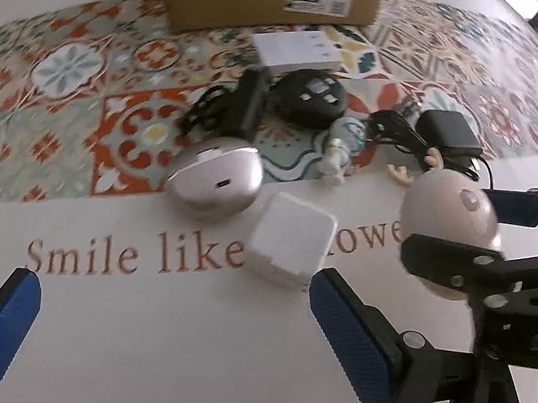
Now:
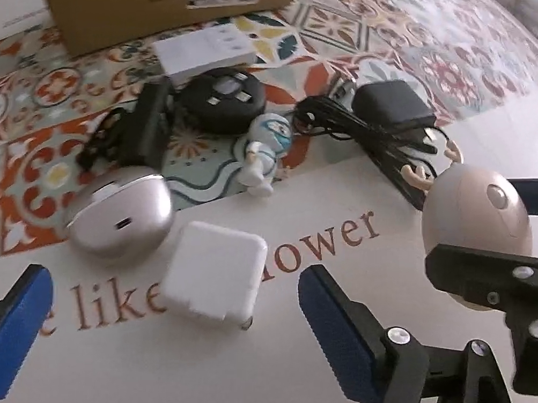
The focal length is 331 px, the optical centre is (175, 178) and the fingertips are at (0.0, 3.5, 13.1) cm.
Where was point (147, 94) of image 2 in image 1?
[248, 78]
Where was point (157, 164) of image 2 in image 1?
[250, 141]
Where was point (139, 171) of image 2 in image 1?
[238, 143]
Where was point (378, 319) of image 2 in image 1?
[392, 324]
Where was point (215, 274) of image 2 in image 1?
[296, 238]
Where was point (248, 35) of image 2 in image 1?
[334, 44]
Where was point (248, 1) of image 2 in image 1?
[338, 14]
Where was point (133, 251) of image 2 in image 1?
[223, 210]
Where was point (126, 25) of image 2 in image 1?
[228, 13]
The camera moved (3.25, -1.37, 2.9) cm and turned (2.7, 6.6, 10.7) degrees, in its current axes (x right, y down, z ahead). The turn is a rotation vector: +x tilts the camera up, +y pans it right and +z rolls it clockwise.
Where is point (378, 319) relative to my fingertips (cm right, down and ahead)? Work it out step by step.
In image 1: (392, 324)
Lens distortion: too large to triangulate
Depth ≈ 14.3 cm
Right of the camera ≈ 11.1 cm
Down from the camera ≈ 7.7 cm
From the fingertips = (right, down, depth) − fingertips = (11.1, 7.7, 14.3) − (0.0, 3.5, 13.1) = (11.1, 4.2, 1.2) cm
Would the fingertips close on that exact spot? no
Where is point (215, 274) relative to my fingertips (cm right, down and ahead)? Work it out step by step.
In image 1: (296, 238)
Lens distortion: too large to triangulate
Depth ≈ 14.2 cm
Right of the camera ≈ 1.8 cm
Down from the camera ≈ 4.3 cm
From the fingertips = (right, down, depth) − fingertips = (1.8, 4.3, 14.2) − (0.0, 3.5, 13.1) = (1.8, 0.8, 1.1) cm
Would the fingertips close on that exact spot? maybe
